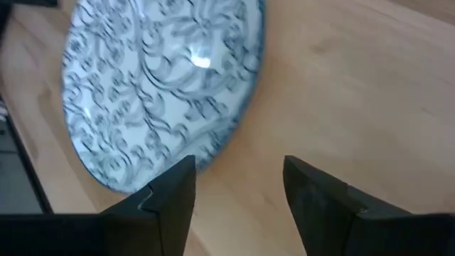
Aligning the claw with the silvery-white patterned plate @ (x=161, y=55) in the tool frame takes 0.055 m left and 0.046 m up.
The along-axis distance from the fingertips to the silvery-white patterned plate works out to 0.071 m.
